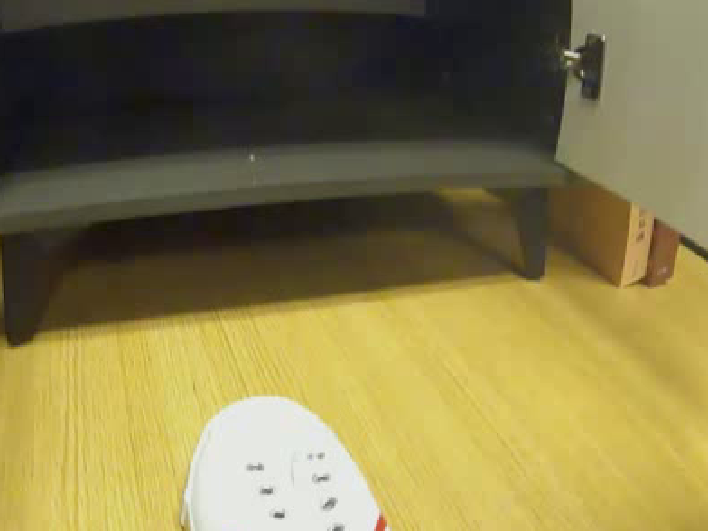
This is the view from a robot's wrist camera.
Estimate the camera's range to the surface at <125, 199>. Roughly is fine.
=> approx. 35 cm
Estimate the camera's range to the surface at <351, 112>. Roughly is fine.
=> approx. 57 cm
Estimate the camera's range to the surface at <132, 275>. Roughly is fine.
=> approx. 48 cm
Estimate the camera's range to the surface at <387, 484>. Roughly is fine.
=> approx. 32 cm
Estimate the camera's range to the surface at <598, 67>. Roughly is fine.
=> approx. 40 cm
